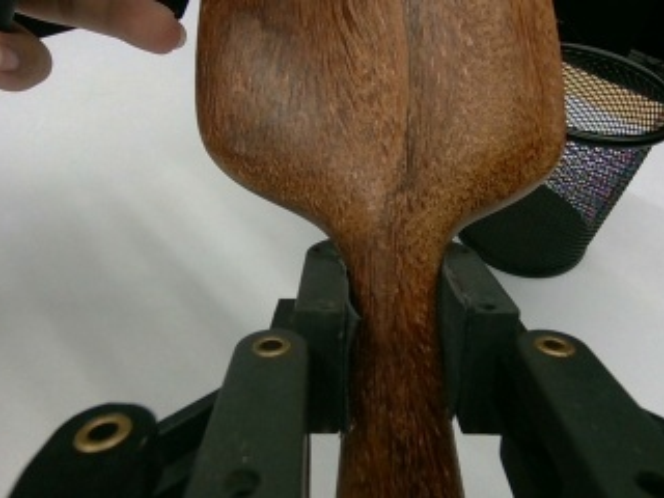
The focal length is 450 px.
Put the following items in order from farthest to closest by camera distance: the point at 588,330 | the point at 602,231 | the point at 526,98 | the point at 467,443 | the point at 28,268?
1. the point at 602,231
2. the point at 28,268
3. the point at 588,330
4. the point at 467,443
5. the point at 526,98

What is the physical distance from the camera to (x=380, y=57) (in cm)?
9.1

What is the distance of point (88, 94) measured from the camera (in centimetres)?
37.2

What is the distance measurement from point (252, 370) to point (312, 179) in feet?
0.14

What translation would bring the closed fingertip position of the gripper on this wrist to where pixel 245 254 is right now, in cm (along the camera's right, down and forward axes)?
(-6.3, -0.3, 15.3)

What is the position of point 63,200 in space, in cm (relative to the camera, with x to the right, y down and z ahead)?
(-17.0, -3.1, 29.1)

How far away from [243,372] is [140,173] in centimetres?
28.0

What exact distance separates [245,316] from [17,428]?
0.11m

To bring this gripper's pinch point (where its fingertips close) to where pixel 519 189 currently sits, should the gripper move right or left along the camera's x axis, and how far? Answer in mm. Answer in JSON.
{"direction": "right", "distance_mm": 26}

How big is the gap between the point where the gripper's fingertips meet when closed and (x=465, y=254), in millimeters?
24

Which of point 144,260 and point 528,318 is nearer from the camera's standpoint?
point 528,318

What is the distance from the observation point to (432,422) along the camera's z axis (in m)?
0.08

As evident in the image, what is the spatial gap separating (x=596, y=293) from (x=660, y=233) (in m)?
0.08

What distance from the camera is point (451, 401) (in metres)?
0.08

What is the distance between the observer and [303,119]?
94 millimetres

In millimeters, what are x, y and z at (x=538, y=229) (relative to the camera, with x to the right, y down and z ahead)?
(108, -10, 232)

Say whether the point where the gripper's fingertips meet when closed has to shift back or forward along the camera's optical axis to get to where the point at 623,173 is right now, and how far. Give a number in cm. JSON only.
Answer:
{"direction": "forward", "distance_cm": 9.2}

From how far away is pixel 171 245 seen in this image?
26.8cm

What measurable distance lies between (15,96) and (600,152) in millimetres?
416

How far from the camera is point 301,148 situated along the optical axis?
0.09 m

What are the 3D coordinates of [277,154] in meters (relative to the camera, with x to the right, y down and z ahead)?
(-0.011, -0.019, 0.093)

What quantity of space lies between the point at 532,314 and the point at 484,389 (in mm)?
185

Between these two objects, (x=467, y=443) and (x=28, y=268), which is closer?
(x=467, y=443)

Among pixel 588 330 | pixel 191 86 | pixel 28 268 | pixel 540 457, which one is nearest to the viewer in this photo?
pixel 540 457

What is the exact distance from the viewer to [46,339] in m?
0.23

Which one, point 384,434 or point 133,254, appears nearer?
point 384,434

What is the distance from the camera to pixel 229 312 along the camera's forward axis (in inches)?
9.42
